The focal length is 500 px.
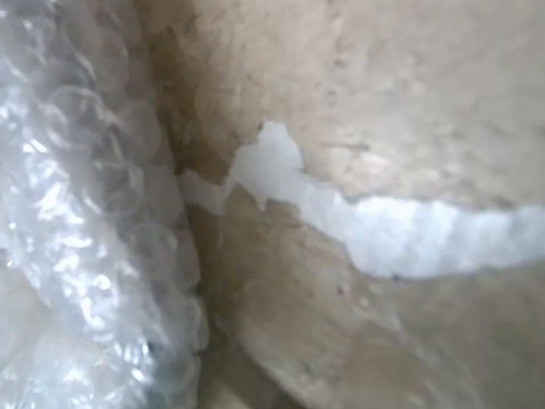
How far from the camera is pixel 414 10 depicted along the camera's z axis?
0.056m

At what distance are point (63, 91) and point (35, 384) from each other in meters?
0.059

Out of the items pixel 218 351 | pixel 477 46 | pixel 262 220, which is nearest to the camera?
pixel 477 46

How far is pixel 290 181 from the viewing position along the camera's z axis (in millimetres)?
76

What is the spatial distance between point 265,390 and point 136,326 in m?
0.028

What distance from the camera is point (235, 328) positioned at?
3.84 inches

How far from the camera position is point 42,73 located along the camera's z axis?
0.070 metres

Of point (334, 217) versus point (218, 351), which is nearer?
point (334, 217)

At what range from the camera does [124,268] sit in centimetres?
8.2

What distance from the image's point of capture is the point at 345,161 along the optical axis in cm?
6.8

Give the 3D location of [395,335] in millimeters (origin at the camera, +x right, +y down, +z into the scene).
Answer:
(15, 16, 71)

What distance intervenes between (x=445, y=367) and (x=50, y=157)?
0.200 feet

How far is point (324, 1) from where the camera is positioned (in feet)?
0.205

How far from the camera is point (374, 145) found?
0.211 feet

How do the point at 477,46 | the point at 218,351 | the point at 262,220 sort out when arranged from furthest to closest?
the point at 218,351 → the point at 262,220 → the point at 477,46

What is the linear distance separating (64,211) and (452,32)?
0.196 feet

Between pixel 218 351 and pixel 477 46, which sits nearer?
pixel 477 46

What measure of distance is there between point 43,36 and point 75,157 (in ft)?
0.059

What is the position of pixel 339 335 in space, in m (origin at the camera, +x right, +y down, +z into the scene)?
(0.009, 0.018, 0.079)

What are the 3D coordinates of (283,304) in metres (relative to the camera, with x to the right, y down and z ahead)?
(0.001, 0.015, 0.085)

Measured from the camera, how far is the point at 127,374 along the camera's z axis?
8.9 cm
